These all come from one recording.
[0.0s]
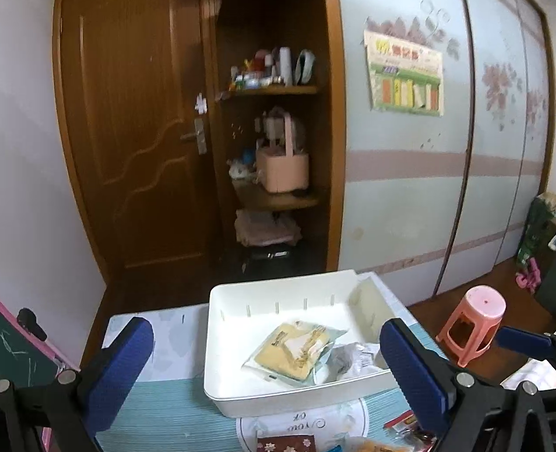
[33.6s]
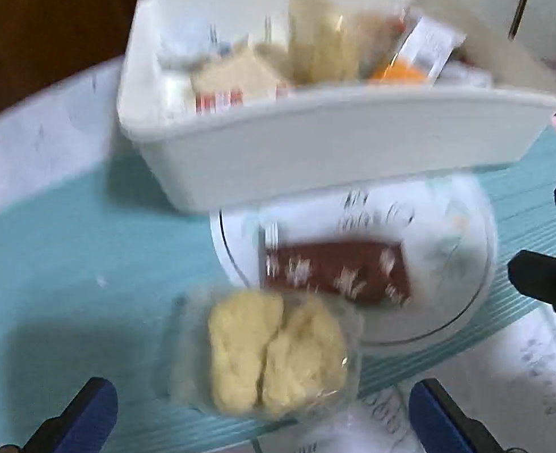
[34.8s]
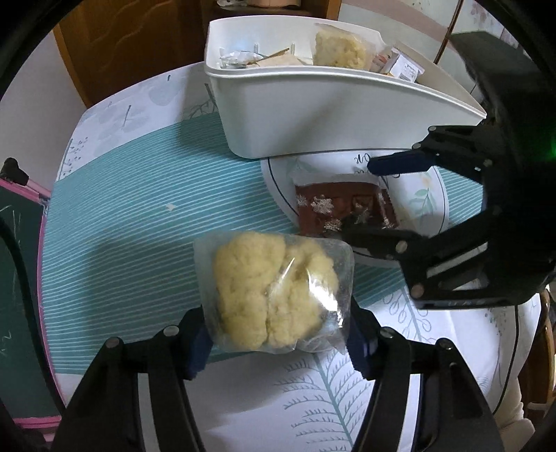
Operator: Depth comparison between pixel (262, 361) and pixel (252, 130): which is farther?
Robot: pixel (252, 130)
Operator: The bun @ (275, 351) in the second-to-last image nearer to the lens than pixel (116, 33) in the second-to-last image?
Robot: yes
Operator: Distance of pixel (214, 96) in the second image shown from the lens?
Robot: 23.7 centimeters
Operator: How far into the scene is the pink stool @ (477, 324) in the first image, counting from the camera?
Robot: 93.0 centimeters
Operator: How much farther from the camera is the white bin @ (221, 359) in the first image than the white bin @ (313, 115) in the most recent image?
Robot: 30.0 centimeters
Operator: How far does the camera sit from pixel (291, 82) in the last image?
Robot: 10.2 centimeters
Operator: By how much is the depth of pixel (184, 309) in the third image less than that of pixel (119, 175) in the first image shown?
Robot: 117.8 centimeters
